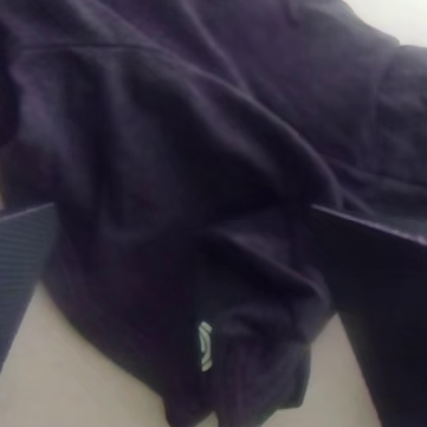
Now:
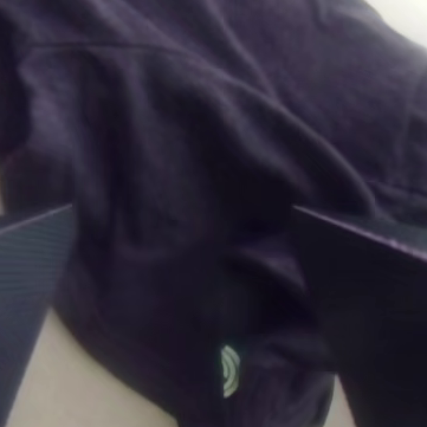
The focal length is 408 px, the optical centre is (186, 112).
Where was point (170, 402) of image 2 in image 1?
[156, 380]
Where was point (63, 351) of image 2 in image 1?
[52, 329]
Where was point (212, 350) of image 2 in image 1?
[190, 326]
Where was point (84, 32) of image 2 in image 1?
[68, 34]
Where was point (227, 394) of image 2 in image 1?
[205, 368]
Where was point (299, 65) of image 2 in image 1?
[270, 58]
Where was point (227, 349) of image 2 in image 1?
[204, 324]
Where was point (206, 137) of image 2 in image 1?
[178, 126]
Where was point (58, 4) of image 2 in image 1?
[45, 9]
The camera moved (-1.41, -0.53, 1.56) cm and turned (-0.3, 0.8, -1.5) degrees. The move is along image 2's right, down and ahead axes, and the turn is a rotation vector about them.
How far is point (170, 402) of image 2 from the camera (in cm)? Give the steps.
In image 1: (156, 380)
Lens distortion: too large to triangulate
Depth: about 15.8 cm
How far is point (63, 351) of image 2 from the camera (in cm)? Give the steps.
In image 1: (52, 329)
Lens distortion: too large to triangulate
Depth: about 16.6 cm
